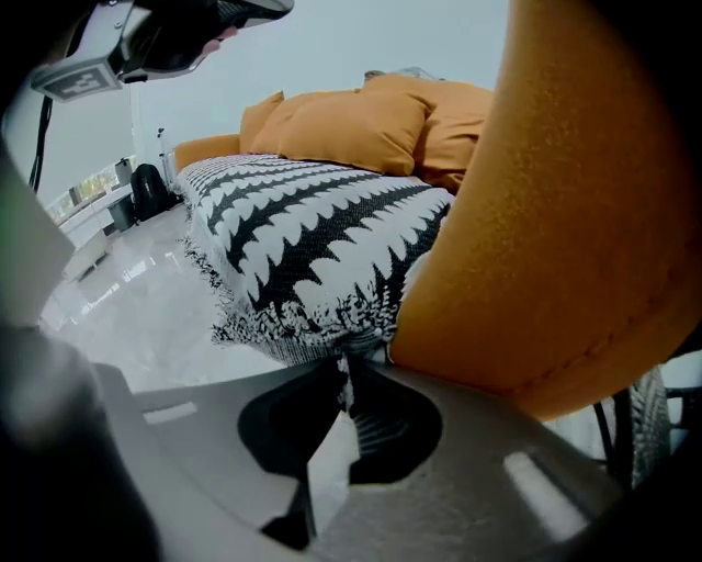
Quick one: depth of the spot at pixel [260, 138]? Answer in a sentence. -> From the lens, the spot at pixel [260, 138] is about 55.4 cm away.
